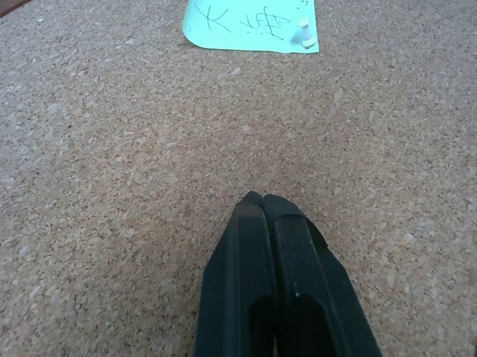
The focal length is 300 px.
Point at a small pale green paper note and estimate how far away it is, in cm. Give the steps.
Location: (247, 25)
Opposite edges: (182, 26), (316, 26)
Size in pixels = 316 - 182 = 134 px
Physical size ~ 7.1 cm
Distance = focal length * physical size / size in pixels = 300 * 7.1 / 134 = 15.9 cm
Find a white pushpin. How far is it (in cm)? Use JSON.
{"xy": [308, 41], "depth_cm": 14.9}
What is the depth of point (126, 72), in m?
0.140
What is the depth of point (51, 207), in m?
0.105
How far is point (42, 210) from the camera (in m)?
0.105
